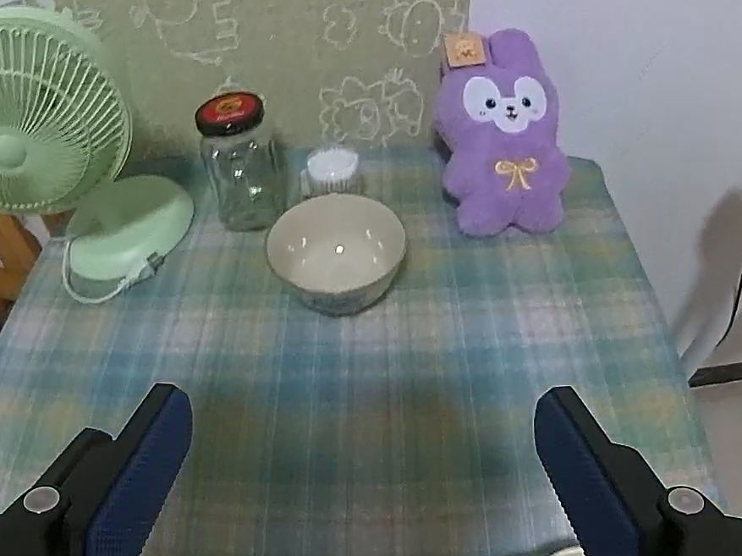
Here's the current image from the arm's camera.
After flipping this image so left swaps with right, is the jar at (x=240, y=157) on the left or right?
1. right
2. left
1
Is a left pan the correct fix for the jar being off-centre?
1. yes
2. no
1
